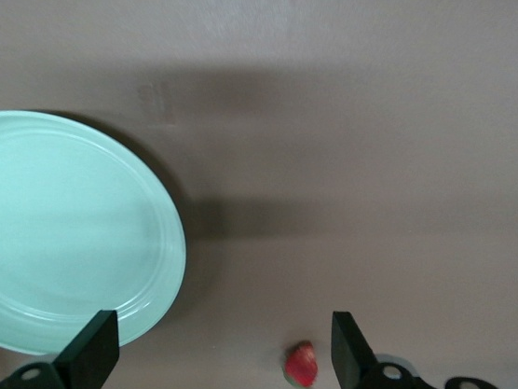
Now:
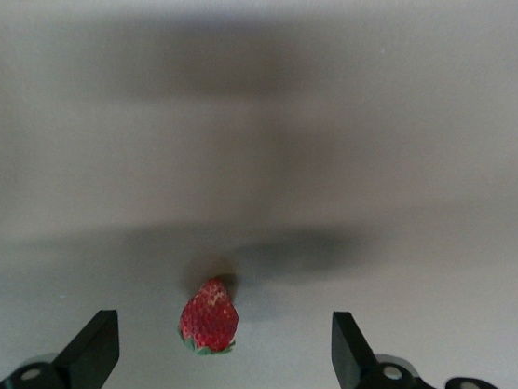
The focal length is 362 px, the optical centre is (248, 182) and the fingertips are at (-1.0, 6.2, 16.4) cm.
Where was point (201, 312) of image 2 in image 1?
[300, 365]
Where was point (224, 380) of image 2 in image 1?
out of view
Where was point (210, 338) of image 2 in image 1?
[305, 380]
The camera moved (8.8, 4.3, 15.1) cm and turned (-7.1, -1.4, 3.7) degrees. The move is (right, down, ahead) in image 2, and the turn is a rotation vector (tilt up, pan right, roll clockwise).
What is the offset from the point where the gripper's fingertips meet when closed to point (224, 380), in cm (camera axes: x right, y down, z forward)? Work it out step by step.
Same point in image 1: out of view, so can't triangulate
Depth by eye ~ 23.0 cm
Right of the camera = (x - centre x) * depth / focal length = (224 - 248) * 23.0 / 362 = -1.5 cm
Down from the camera = (y - centre y) * depth / focal length = (380 - 182) * 23.0 / 362 = 12.6 cm
Offset = (right, down, depth) - fingertips = (-1.5, 12.6, 23.0) - (-1.0, 6.2, 16.4) = (-0.5, 6.4, 6.6) cm
If I closed now, would that point be between the fingertips? no
